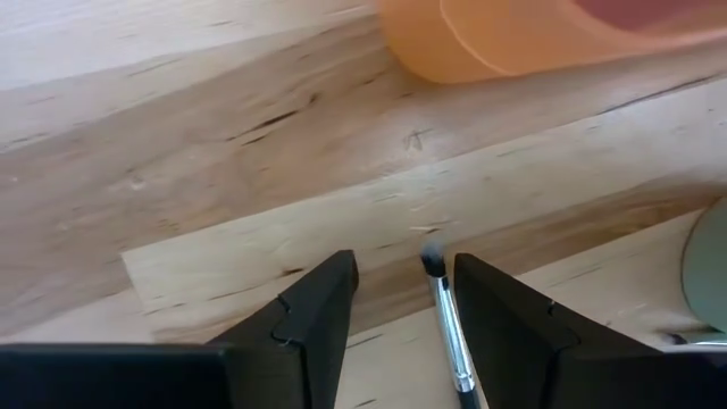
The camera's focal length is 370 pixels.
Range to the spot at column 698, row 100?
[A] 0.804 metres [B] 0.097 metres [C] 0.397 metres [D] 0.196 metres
B
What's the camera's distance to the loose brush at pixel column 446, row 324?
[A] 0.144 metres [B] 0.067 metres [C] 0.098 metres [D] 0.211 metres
C
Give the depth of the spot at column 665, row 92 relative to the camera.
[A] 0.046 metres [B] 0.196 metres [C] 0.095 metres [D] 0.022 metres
C
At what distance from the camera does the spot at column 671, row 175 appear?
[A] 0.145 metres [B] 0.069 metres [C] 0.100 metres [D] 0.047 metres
C
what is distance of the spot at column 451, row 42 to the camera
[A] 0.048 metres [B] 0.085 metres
B
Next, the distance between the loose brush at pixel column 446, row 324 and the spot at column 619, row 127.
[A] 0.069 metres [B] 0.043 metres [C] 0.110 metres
A
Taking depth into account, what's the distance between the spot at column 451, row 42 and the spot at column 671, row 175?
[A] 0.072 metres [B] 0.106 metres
A
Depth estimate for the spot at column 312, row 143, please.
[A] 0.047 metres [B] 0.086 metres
B
